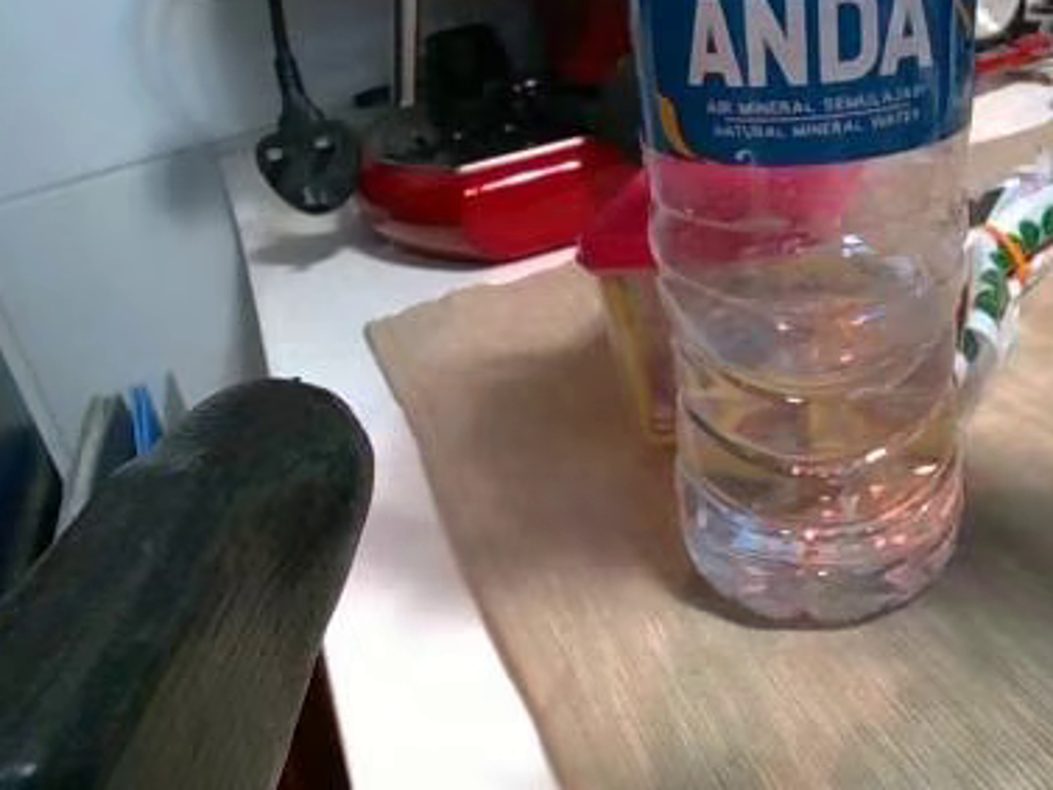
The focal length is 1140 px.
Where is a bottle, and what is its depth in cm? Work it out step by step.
Position in the image: (814, 149)
Edge pixels: (646, 149), (967, 149)
Apparent size = 967 - 646 = 321 px
Actual size ~ 5.6 cm
Depth = focal length * actual size / apparent size = 1140 * 5.6 / 321 = 19.9 cm
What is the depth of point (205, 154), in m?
0.622
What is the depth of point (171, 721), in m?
0.062
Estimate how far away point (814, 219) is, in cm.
19.3
